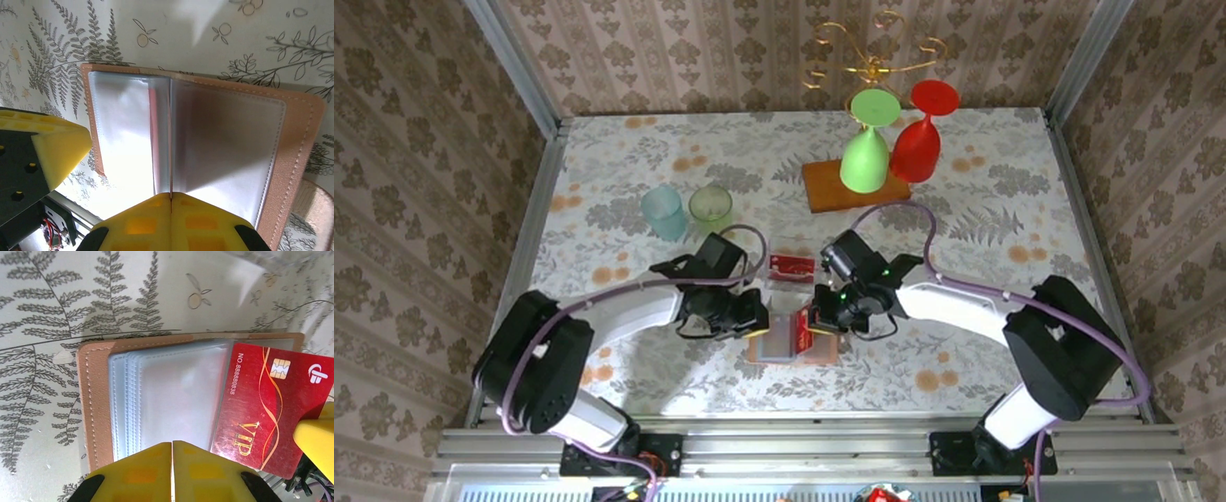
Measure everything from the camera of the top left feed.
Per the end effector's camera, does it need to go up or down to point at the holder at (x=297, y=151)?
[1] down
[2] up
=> 2
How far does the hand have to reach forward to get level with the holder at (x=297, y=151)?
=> 1.1 centimetres
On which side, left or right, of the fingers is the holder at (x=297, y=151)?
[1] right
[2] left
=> 1
